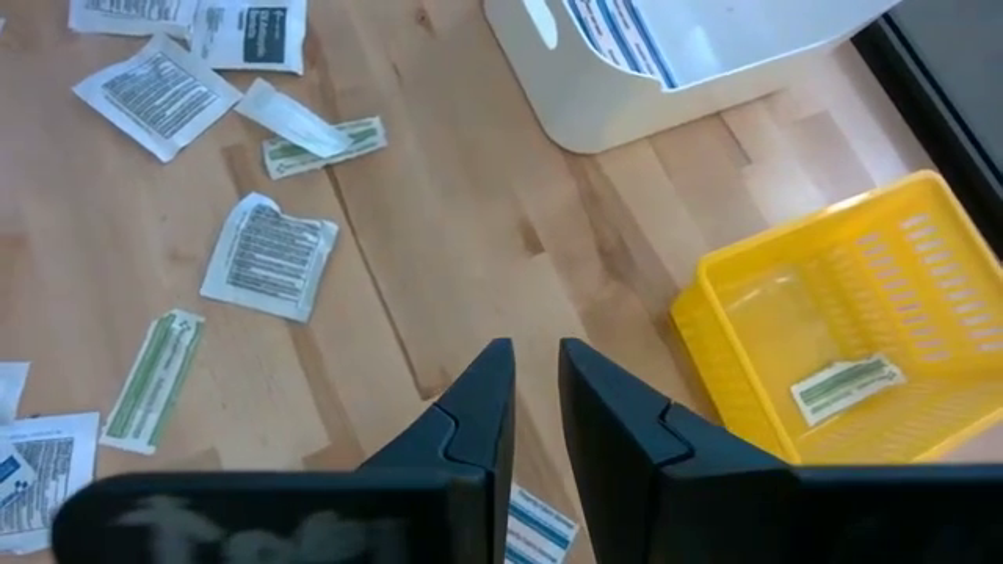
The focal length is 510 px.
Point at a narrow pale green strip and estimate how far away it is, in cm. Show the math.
Position in the image: (842, 384)
Endpoints: (835, 361), (856, 402)
Span in the image = sqrt((856 - 835)^2 + (402 - 361)^2) = 46 px
True span ≈ 2.3 cm
Depth = focal length * true span / span in the image = 510 * 2.3 / 46 = 25.5 cm
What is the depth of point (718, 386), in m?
0.242
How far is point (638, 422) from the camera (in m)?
0.069
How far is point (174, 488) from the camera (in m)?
0.035
